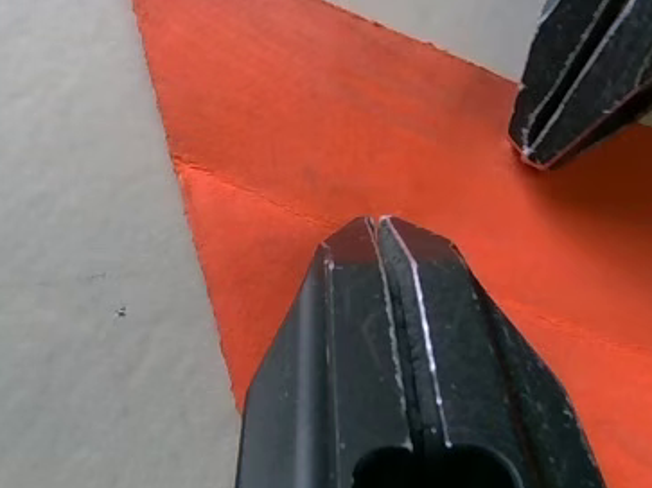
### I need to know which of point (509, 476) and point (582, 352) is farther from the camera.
Point (582, 352)

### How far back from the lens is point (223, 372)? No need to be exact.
10 centimetres

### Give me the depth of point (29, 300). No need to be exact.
10 centimetres

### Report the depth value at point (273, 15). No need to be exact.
12 centimetres

